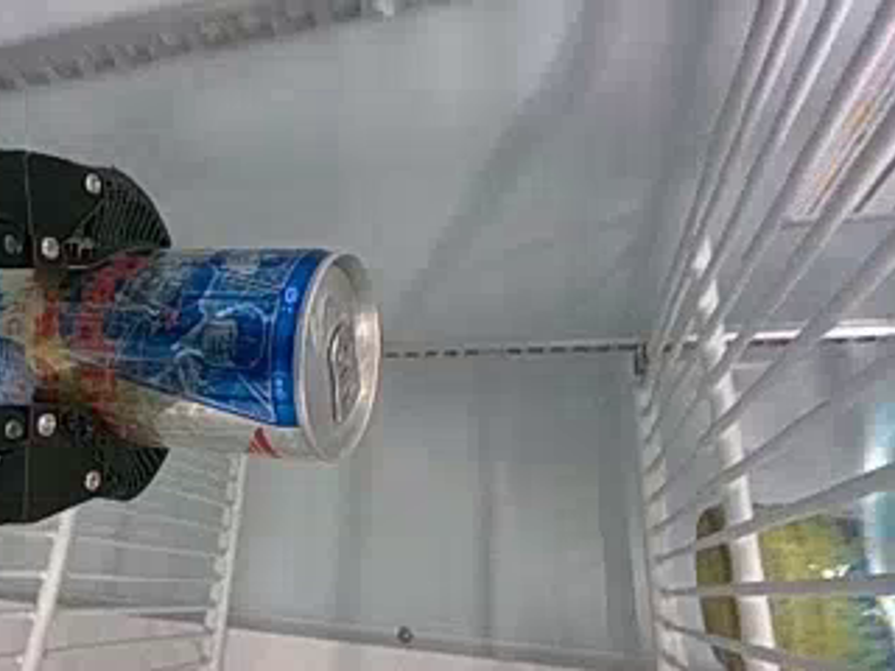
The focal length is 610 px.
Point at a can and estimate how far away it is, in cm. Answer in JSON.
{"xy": [211, 342], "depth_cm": 13.0}
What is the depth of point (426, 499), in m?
0.429
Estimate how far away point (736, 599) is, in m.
0.193
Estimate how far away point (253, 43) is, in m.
0.189
